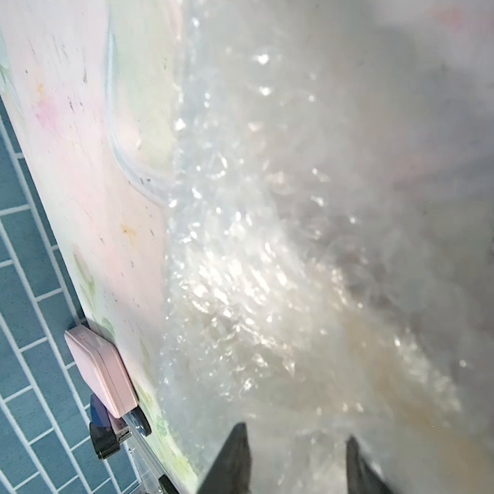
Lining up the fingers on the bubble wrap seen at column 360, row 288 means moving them two centimetres to the right and four centimetres up.
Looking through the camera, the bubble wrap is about nine centimetres away.
